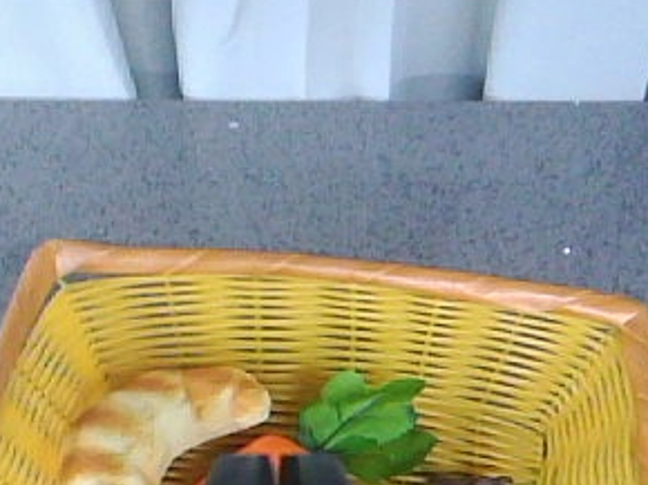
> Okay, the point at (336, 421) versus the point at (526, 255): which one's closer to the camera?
the point at (336, 421)
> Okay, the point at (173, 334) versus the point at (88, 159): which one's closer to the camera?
the point at (173, 334)
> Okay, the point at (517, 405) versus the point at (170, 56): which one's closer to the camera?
the point at (517, 405)
